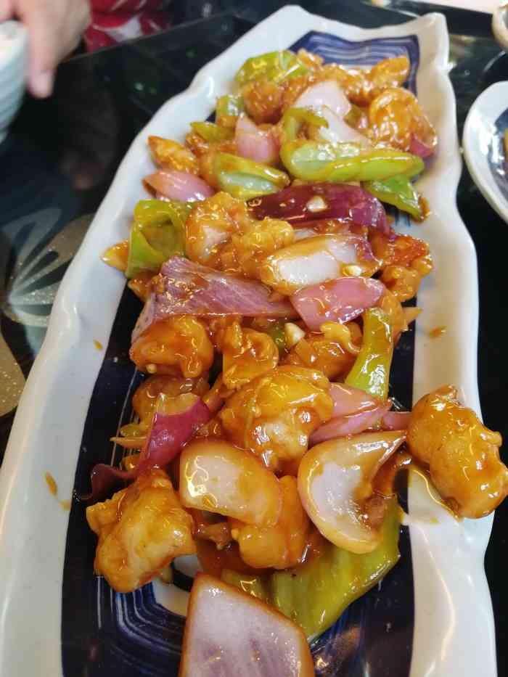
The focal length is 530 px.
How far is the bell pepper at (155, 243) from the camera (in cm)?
31.0
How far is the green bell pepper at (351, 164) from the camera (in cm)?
32.3
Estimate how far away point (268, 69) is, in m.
0.380
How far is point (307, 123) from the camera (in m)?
0.328
